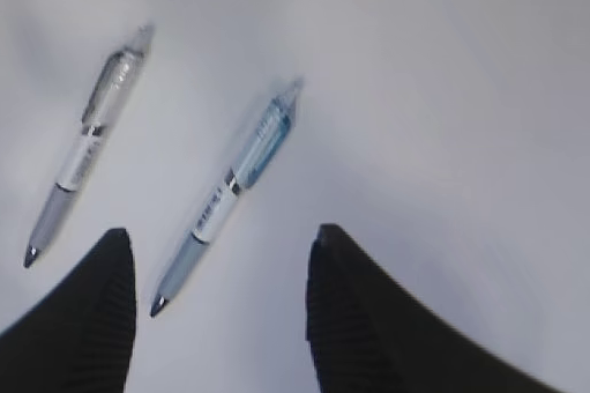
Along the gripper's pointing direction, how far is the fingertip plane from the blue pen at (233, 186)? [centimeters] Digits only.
14.7
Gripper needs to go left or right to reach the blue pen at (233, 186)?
right
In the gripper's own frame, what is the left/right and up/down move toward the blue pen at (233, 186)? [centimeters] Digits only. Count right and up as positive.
[1.1, -7.4]
